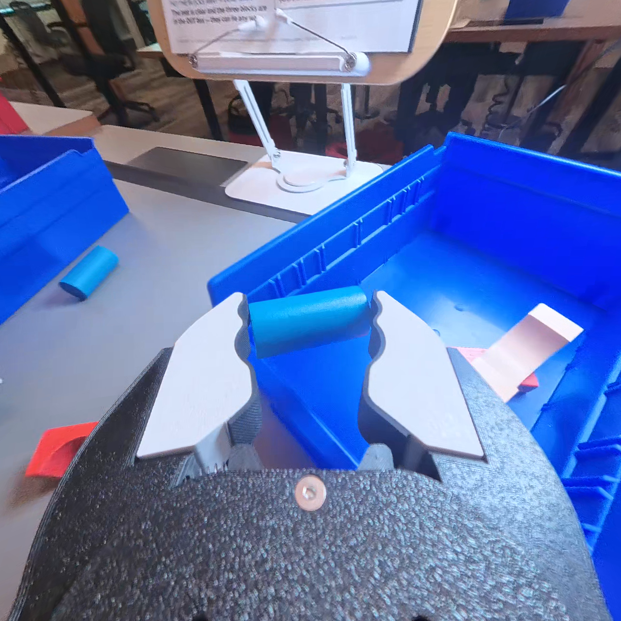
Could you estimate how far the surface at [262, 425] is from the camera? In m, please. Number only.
0.209
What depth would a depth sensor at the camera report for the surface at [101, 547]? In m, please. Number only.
0.046
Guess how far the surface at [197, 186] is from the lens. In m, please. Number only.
0.451
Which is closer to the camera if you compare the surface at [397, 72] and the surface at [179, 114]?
surface at [397, 72]
